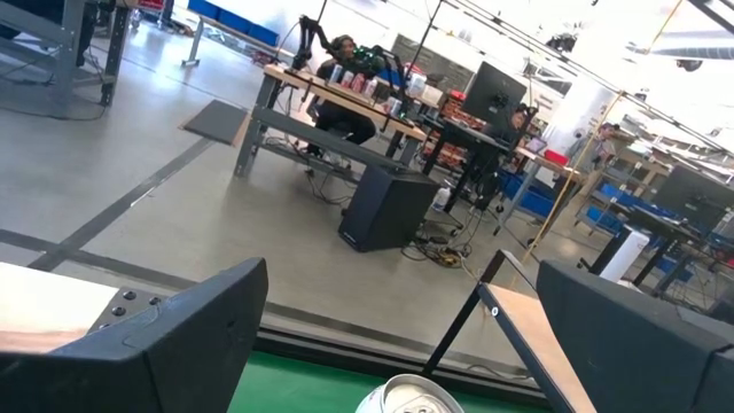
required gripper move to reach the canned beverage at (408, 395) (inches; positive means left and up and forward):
-1, -9, +7
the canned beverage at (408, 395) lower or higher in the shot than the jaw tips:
lower
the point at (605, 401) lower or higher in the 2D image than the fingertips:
lower
